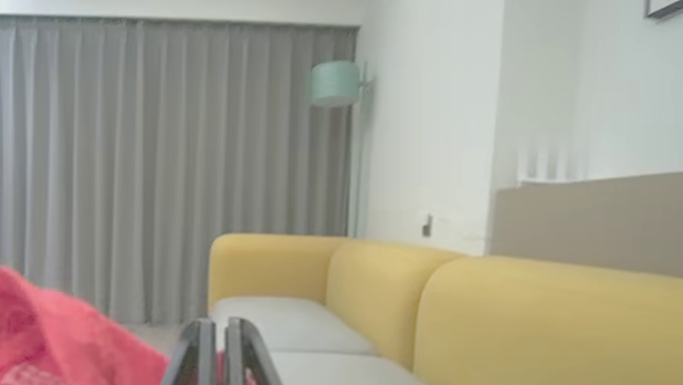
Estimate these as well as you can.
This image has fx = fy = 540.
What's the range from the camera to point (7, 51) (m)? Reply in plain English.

The distance between the lens and point (7, 51) is 3.45 m.

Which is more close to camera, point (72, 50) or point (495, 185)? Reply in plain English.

In this photo, of point (72, 50) and point (495, 185), the one closer to the camera is point (495, 185).

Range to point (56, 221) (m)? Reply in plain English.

The depth at point (56, 221) is 3.43 m.

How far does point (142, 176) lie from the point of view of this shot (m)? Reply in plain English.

In this image, the depth of point (142, 176) is roughly 3.60 m.

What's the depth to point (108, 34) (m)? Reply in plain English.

The distance between the lens and point (108, 34) is 3.62 m.

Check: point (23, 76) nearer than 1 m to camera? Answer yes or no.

no

